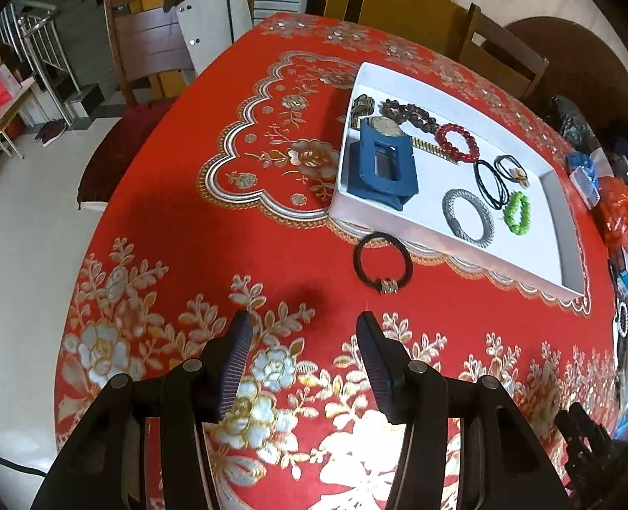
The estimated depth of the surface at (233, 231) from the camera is 17 cm.
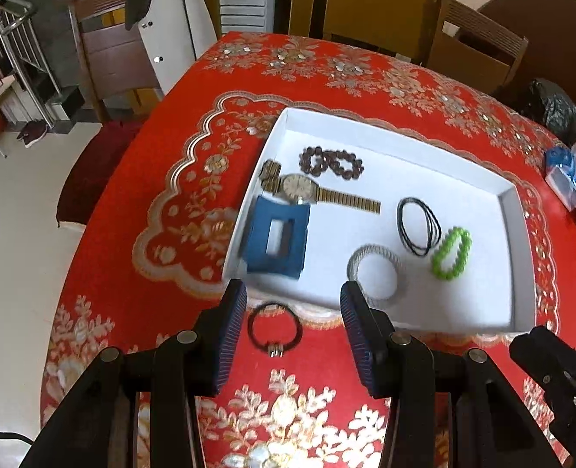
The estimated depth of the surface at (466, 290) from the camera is 24 cm.
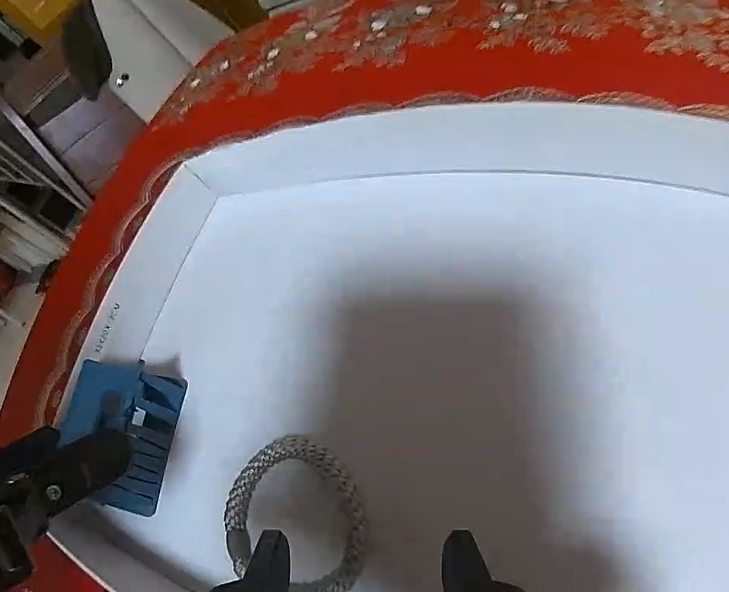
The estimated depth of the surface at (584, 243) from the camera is 16 cm.
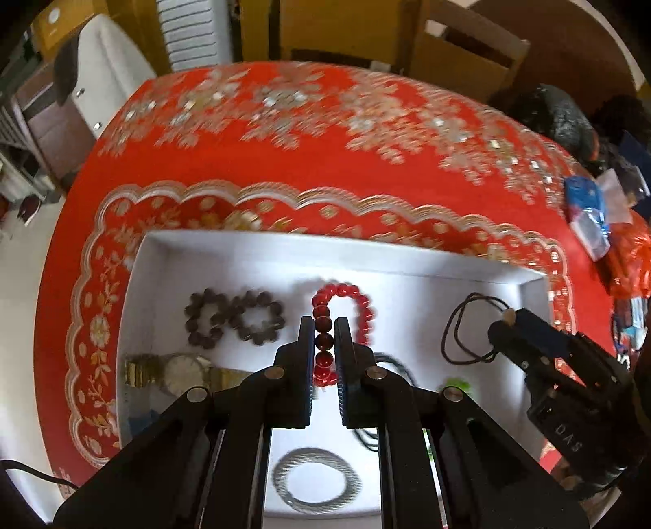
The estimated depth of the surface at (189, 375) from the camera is 13 cm.
